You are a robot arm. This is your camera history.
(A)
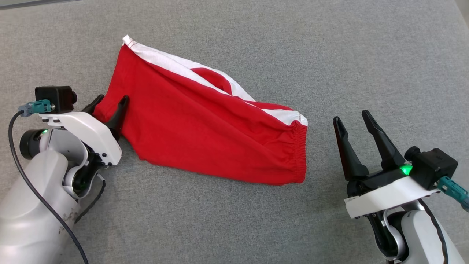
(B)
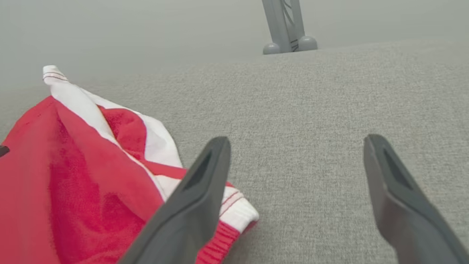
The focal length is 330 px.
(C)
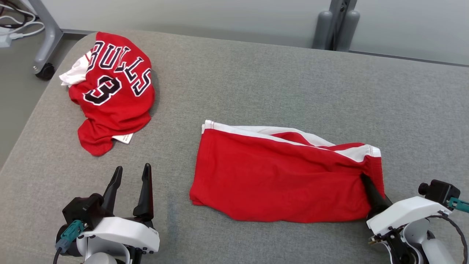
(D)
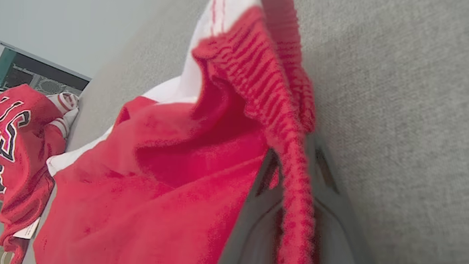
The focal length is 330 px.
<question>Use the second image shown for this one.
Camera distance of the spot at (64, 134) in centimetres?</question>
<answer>27.9 cm</answer>
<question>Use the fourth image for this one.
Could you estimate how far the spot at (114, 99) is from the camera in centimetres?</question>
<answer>36.3 cm</answer>
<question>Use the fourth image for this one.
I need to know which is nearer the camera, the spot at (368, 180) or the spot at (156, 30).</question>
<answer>the spot at (368, 180)</answer>
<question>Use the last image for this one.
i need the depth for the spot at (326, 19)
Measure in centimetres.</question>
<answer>13.4 cm</answer>
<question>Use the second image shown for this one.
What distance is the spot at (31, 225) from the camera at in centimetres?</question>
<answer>21.1 cm</answer>
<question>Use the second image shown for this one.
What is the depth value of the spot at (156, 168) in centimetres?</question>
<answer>22.5 cm</answer>
